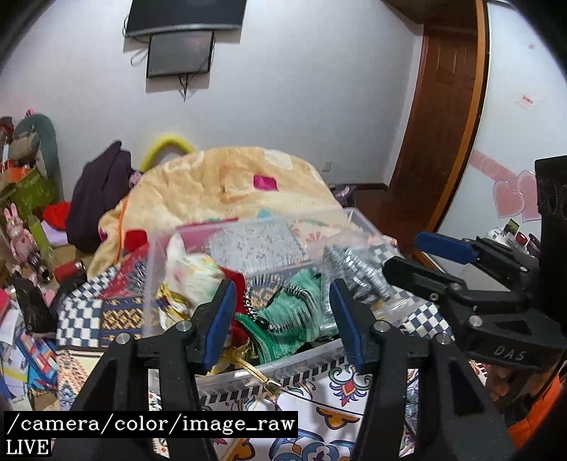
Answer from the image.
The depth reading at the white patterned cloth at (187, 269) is 5.9 inches.
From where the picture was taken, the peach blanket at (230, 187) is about 26.0 inches away.
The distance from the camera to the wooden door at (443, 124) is 56.0 inches.
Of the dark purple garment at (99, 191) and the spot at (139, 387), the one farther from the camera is the dark purple garment at (99, 191).
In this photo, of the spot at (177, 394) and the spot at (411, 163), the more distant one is the spot at (411, 163).
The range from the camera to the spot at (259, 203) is 22.8 inches.
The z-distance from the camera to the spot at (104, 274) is 11.8 inches.
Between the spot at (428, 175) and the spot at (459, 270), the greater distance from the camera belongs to the spot at (428, 175).
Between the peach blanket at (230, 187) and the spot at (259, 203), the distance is 5.7 inches.
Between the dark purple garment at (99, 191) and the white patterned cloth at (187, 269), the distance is 26.7 inches.
